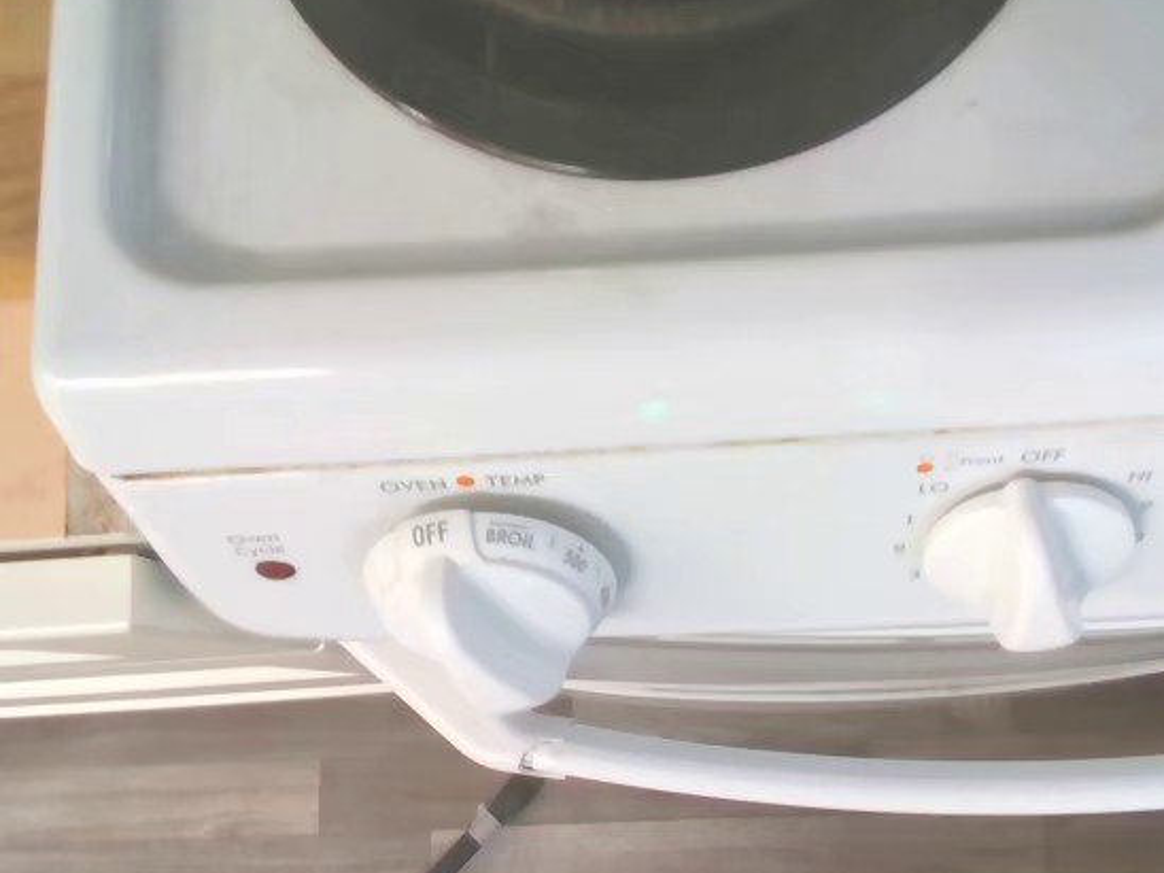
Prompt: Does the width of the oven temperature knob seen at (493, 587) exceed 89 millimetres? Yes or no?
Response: No.

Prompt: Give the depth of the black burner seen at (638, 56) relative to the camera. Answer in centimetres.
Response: Maybe 27.3 centimetres.

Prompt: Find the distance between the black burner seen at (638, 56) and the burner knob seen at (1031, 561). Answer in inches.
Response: approx 5.6 inches

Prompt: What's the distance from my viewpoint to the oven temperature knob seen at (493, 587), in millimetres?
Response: It's 291 millimetres away.

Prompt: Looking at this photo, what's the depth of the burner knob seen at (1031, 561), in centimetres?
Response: 29.0 centimetres or so.

